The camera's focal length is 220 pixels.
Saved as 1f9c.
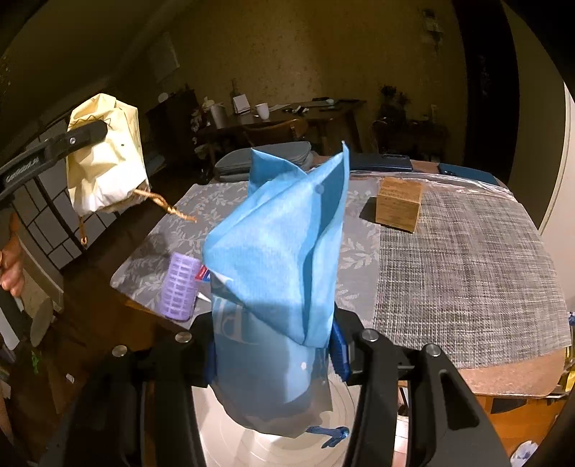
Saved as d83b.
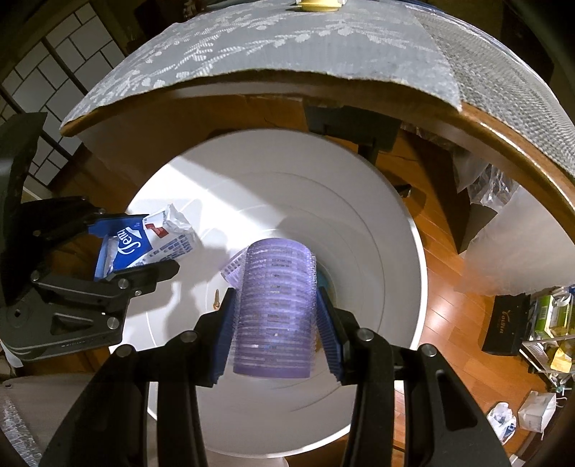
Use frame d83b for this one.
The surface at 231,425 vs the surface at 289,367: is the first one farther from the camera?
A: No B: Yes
B: Yes
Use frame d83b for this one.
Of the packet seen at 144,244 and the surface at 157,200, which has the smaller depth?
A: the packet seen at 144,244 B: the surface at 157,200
A: the packet seen at 144,244
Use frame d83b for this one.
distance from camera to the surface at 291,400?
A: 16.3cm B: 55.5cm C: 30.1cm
A: 16.3cm
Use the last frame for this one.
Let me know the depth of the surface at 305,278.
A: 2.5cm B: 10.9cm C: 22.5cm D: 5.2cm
B: 10.9cm
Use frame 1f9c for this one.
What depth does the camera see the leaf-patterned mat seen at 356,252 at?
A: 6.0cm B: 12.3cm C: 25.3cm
C: 25.3cm
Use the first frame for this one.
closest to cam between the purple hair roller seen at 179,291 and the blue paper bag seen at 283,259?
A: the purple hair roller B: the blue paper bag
B: the blue paper bag
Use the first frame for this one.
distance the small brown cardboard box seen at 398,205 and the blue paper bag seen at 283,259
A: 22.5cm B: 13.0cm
A: 22.5cm
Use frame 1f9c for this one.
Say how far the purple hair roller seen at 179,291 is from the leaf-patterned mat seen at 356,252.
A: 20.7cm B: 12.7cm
A: 20.7cm
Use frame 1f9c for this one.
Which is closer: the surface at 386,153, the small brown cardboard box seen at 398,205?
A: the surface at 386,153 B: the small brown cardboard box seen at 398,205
B: the small brown cardboard box seen at 398,205
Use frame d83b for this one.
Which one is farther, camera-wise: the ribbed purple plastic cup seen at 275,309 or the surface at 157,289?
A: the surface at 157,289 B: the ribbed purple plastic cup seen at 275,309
A: the surface at 157,289
